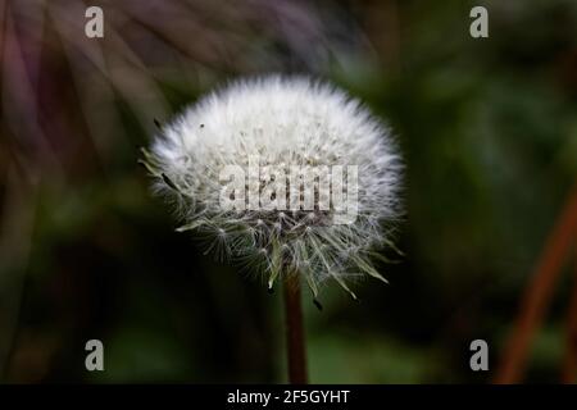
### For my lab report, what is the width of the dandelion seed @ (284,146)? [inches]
1.7

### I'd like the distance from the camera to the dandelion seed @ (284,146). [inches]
7.9

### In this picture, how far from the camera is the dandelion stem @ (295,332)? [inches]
8.4

